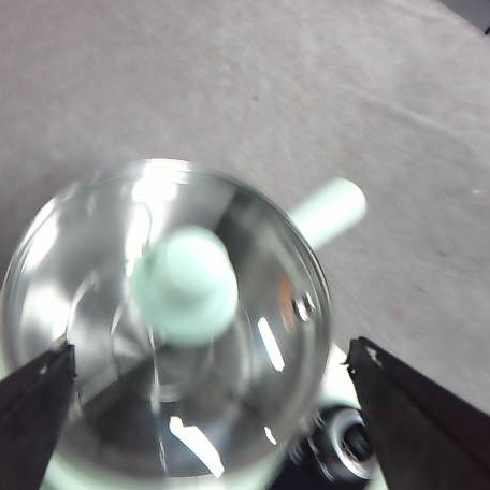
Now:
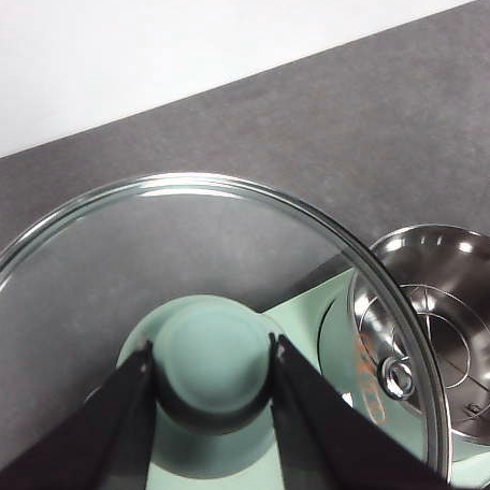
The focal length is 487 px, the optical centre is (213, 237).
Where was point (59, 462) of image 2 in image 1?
on the gripper
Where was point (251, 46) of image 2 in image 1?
out of view
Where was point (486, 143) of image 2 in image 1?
[241, 57]
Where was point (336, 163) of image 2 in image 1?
[64, 105]
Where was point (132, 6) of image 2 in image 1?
out of view
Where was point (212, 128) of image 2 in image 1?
out of view
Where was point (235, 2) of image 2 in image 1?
out of view
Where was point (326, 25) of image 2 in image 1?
out of view
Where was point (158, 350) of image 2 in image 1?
moved
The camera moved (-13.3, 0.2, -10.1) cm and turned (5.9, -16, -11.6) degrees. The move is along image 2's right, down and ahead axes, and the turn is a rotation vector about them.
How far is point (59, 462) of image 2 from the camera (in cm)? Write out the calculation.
Same point in image 1: it moves with the camera, so can't triangulate
Depth by eye ≈ 7.3 cm
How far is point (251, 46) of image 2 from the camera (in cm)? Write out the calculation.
Same point in image 1: out of view, so can't triangulate
Depth by eye ≈ 62.4 cm
